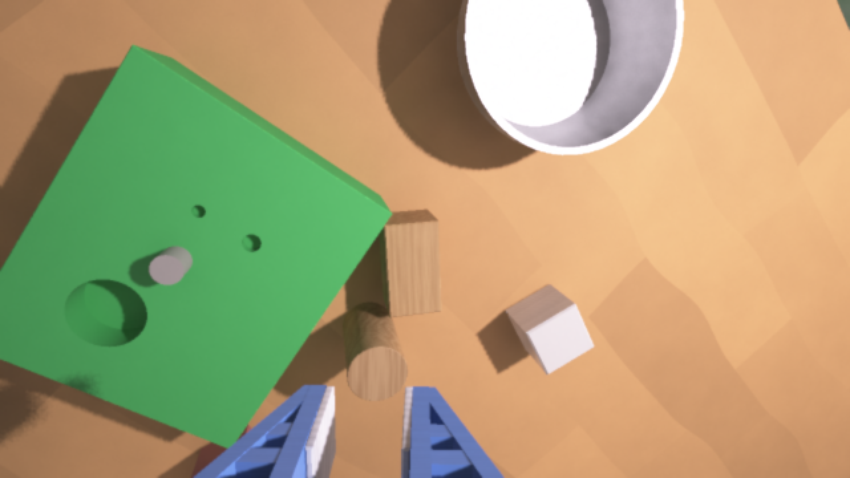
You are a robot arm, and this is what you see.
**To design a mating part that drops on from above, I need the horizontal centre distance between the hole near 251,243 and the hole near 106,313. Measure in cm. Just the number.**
6.8

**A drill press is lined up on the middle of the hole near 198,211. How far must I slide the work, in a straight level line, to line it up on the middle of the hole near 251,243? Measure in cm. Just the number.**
2.5

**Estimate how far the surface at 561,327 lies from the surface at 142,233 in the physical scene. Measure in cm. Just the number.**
21.8

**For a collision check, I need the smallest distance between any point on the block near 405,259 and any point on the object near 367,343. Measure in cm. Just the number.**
0.5

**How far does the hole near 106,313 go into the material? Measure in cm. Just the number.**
1.7

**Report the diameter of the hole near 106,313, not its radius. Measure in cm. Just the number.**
3.2

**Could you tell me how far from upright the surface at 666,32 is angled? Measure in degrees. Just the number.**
3

